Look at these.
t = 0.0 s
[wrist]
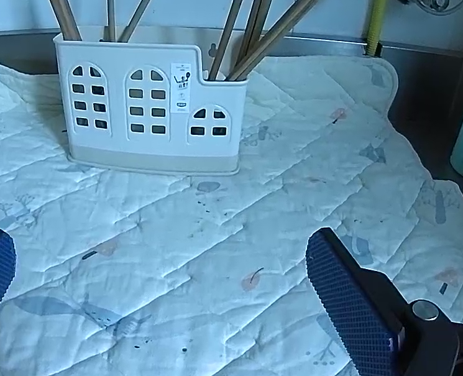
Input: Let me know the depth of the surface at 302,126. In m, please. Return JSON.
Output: {"answer_m": 0.509}
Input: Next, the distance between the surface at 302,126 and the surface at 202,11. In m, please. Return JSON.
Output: {"answer_m": 0.205}
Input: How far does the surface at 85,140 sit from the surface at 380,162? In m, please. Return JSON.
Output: {"answer_m": 0.350}
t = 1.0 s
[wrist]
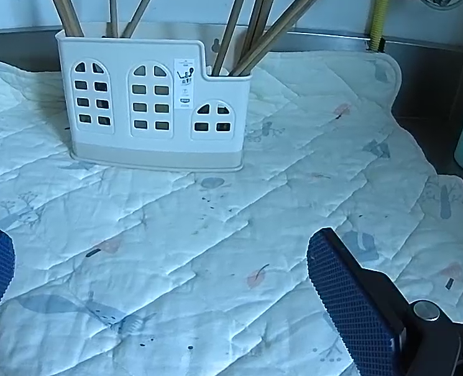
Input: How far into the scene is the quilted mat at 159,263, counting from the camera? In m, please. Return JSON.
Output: {"answer_m": 0.300}
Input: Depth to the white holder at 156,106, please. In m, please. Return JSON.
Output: {"answer_m": 0.359}
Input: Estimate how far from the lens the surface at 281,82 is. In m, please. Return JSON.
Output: {"answer_m": 0.501}
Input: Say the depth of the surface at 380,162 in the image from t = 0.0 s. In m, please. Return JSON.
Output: {"answer_m": 0.452}
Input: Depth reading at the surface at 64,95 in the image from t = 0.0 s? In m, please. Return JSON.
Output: {"answer_m": 0.358}
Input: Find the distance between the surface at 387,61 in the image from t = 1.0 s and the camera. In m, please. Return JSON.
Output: {"answer_m": 0.498}
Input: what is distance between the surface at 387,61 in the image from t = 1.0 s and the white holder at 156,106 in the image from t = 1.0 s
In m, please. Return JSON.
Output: {"answer_m": 0.345}
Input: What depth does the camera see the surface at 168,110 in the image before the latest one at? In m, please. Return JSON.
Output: {"answer_m": 0.363}
